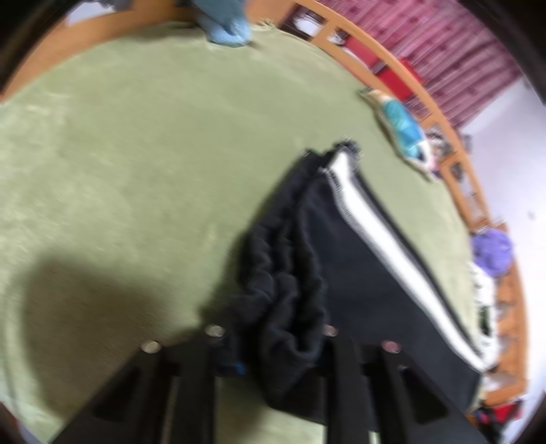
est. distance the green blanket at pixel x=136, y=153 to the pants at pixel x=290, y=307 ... 14.0 centimetres.
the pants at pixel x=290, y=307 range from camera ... 9.8 centimetres.
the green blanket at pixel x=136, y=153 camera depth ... 11.7 centimetres.
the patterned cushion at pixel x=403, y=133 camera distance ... 46.5 centimetres.
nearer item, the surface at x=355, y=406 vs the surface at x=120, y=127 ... The surface at x=355, y=406.
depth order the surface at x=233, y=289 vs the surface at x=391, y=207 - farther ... The surface at x=391, y=207.
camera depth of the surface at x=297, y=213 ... 14.3 centimetres.
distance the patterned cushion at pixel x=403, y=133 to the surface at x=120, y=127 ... 64.8 centimetres.
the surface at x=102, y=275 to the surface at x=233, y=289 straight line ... 7.5 centimetres.
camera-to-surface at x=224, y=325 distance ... 8.9 centimetres.
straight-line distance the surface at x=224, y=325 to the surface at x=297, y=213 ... 8.8 centimetres.
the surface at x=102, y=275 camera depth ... 8.2 centimetres.
